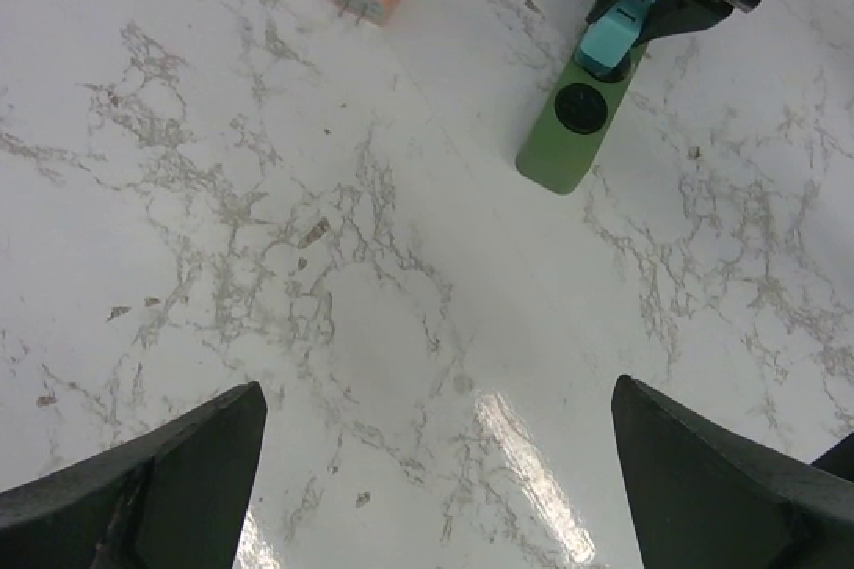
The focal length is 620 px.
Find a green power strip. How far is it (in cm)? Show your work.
Location: (557, 154)
Edge pixels: (552, 93), (610, 125)
Apparent size = sqrt((610 - 552)^2 + (125 - 93)^2) = 66 px
Real size ≈ 4.4 cm
Distance from the camera = focal length * real size / apparent size = 620 * 4.4 / 66 = 41.3 cm
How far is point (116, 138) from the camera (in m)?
0.385
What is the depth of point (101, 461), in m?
0.096
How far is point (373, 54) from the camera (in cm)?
42.5
